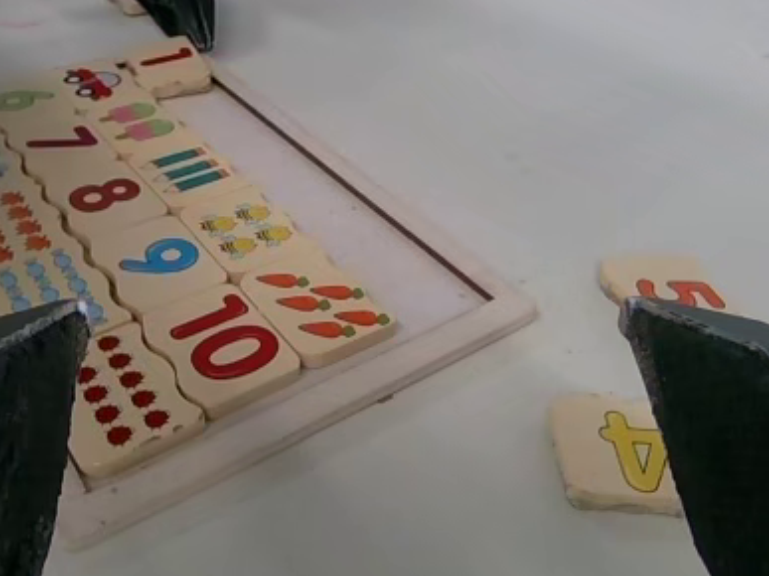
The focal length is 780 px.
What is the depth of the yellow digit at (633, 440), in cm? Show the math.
Real size ≈ 1.8 cm
Edges: (619, 414), (658, 485)
Size in the image = √((658 - 619)² + (485 - 414)²) = 81 px
Distance from the camera = focal length × real size / size in the image = 780 × 1.8 / 81 = 17.3 cm
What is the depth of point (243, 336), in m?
0.19
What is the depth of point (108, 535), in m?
0.15
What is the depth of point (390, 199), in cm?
24.6
